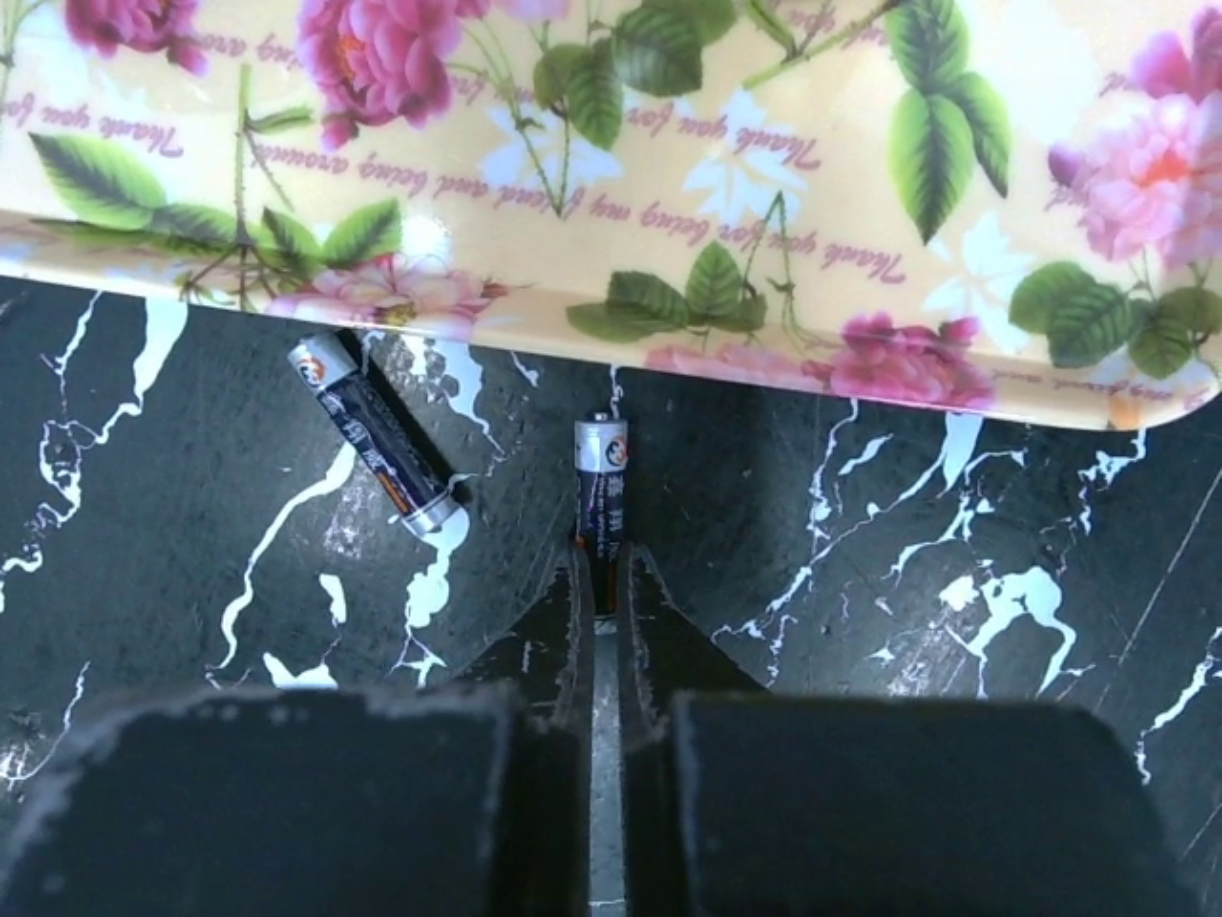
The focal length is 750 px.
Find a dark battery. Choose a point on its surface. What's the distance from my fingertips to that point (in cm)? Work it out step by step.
Where the fingertips would meet: at (609, 564), depth ≈ 14.9 cm
Dark battery: at (417, 491), depth ≈ 14.4 cm
Ahead = object depth − fingertip depth = 14.4 − 14.9 = -0.5 cm
Right of the fingertips ≈ -3.7 cm
Down from the fingertips ≈ -1.5 cm
Total distance = √(ahead² + right² + down²) = √((-0.5)² + (-3.7)² + (-1.5)²) = 4.0 cm
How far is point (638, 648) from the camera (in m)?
0.09
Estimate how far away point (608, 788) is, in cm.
10.9
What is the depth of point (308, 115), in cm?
13.4
